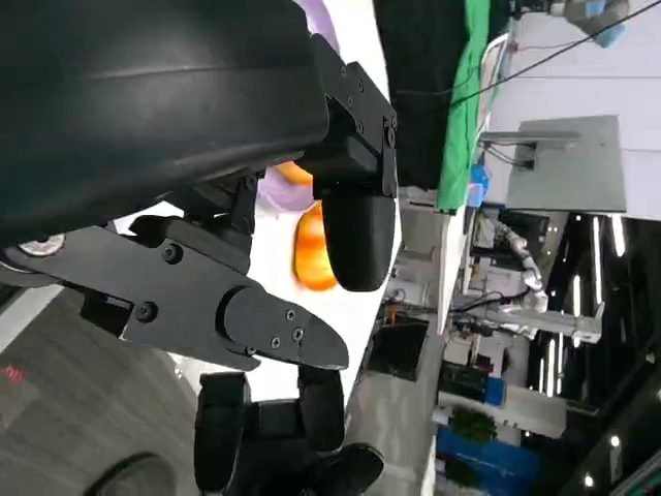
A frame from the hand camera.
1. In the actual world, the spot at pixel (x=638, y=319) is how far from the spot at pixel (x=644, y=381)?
0.54 m
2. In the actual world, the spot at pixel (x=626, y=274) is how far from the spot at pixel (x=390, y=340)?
2.87 m
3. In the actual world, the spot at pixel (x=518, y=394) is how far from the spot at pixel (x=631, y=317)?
1.37 m
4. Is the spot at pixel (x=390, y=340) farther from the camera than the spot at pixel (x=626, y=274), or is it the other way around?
the spot at pixel (x=626, y=274)
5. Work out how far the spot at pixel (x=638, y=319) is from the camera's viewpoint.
3.63 m
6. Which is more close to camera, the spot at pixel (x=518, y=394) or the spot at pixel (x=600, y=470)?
the spot at pixel (x=600, y=470)
